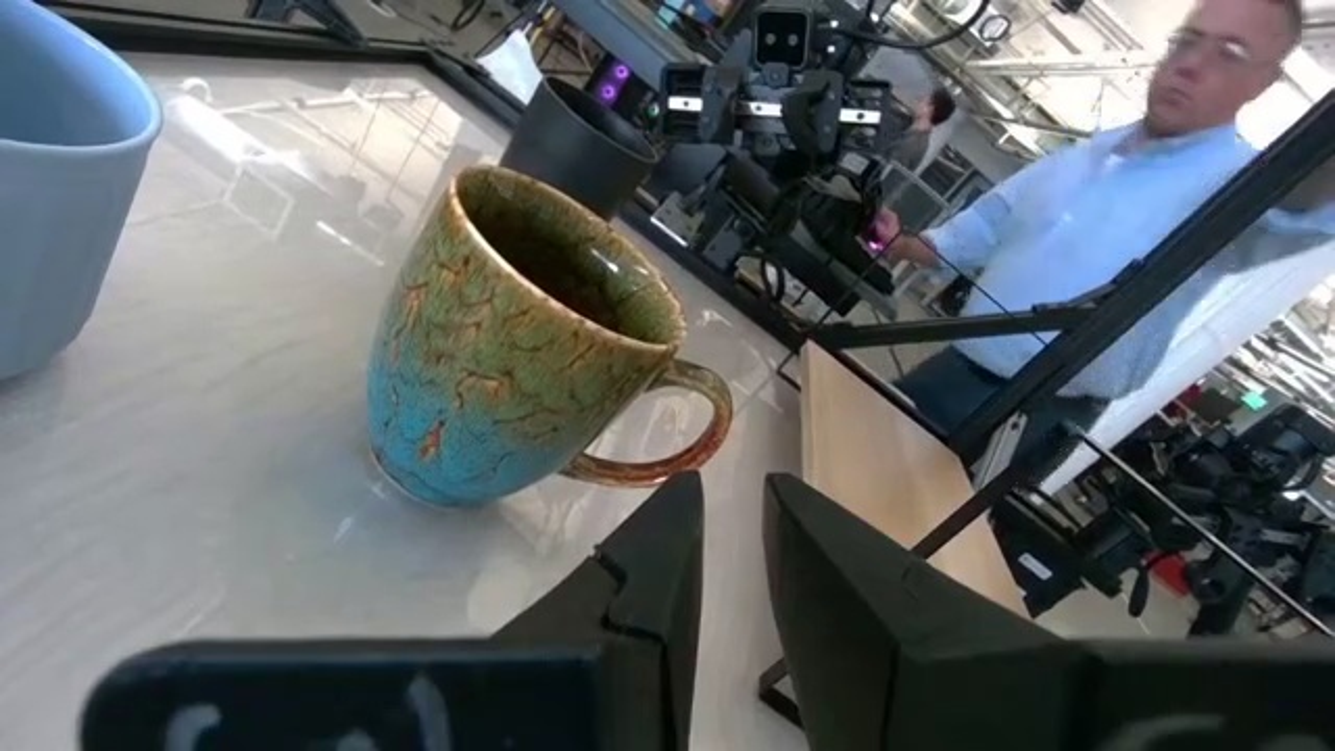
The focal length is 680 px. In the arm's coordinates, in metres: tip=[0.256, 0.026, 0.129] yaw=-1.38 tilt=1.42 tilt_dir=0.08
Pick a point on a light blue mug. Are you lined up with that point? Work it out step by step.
Light blue mug: at (80, 113)
Going straight down, the gripper lands: below the image
Error right in the image ≈ -0.181 m
Error up in the image ≈ 0.139 m
Image right, in the arm's axes = (cos(yaw), sin(yaw)) = (cos(-1.38), sin(-1.38)) = (0.190, -0.982)
Image up, in the arm's axes = (-sin(yaw), cos(yaw)) = (0.982, 0.190)
Move = error right × image right + error up × image up = -0.181 × (0.190, -0.982) + 0.139 × (0.982, 0.190) = (0.102, 0.204) m
New position = tip + move = (0.256, 0.026) + (0.102, 0.204) = (0.358, 0.230) m
Distance to move = √(0.102² + 0.204²) = 0.228 m
Lined up (within 0.02 m)? 0.228 ≥ 0.02, so no
